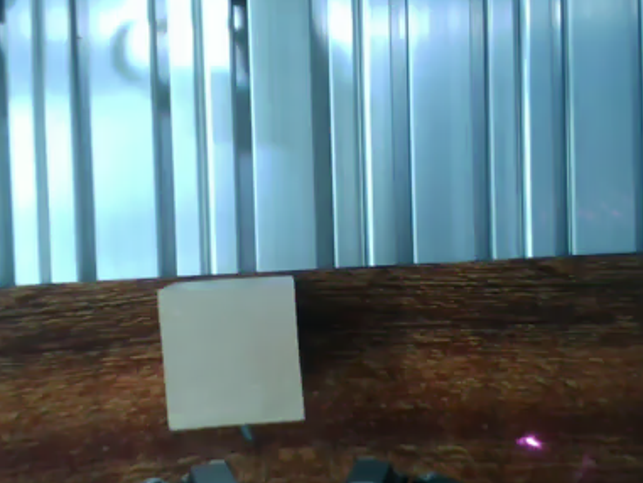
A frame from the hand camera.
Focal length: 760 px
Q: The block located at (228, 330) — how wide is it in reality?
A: 5.6 centimeters
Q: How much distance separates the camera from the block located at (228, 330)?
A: 31.8 centimeters
